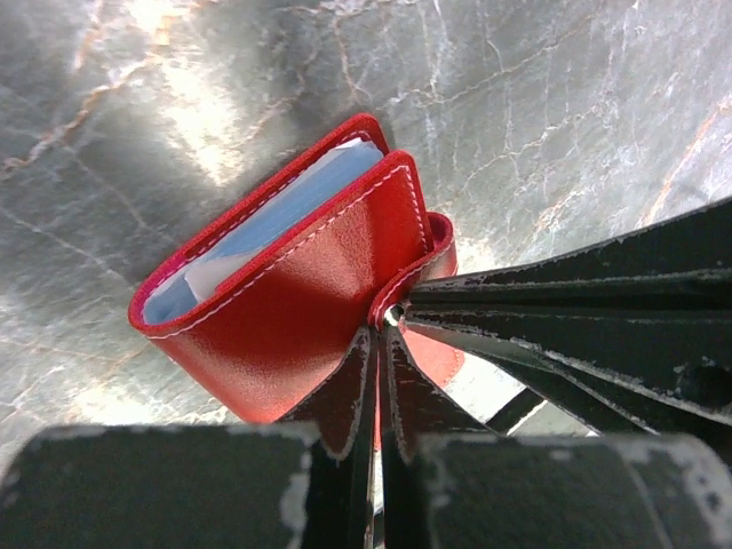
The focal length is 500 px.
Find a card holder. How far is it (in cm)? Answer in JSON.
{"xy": [257, 342], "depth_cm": 12.1}
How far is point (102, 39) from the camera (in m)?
0.087
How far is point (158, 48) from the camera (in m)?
0.093
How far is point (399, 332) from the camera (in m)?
0.139
